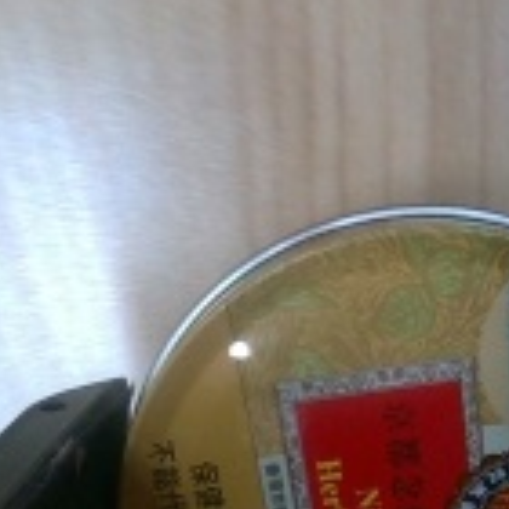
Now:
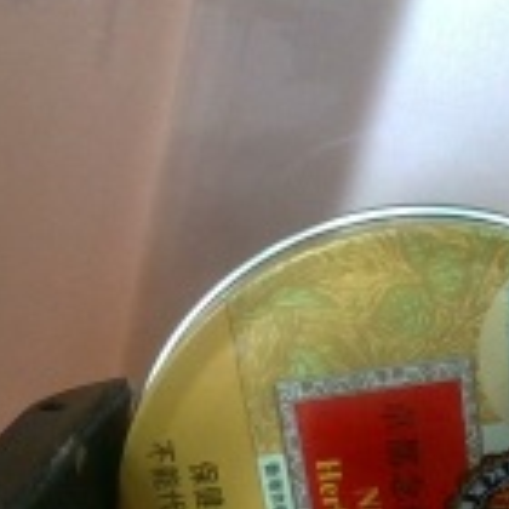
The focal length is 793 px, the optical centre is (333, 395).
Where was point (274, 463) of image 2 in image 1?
moved
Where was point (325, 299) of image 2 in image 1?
moved
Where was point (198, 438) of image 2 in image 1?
moved
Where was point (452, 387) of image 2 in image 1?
moved
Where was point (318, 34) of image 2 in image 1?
out of view
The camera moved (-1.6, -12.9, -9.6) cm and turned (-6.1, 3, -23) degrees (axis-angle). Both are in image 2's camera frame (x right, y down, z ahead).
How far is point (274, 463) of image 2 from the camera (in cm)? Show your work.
Match in image 1: it moved, so can't triangulate
Depth ≈ 8.3 cm
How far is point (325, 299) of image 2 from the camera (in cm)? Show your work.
Match in image 1: it moved, so can't triangulate
Depth ≈ 7.9 cm
